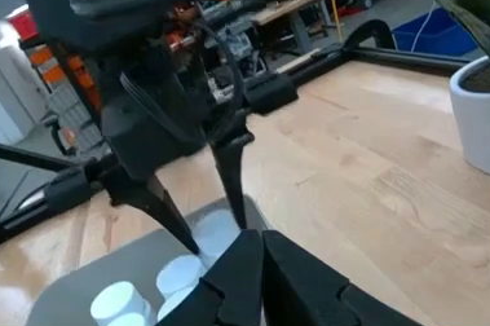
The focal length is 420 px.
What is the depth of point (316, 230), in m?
0.389
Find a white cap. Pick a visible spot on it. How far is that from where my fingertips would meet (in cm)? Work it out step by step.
Where the fingertips would meet: pixel (257, 244), depth ~ 10.9 cm
White cap: pixel (184, 269), depth ~ 29.5 cm
Forward = object depth - fingertip depth = 29.5 - 10.9 = 18.6 cm
Right of the fingertips ~ -3.4 cm
Down from the fingertips ~ 4.9 cm
Total distance = sqrt(forward**2 + right**2 + down**2) = sqrt(18.6**2 + (-3.4)**2 + 4.9**2) = 19.5 cm
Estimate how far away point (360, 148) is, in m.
0.483
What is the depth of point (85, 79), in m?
2.896
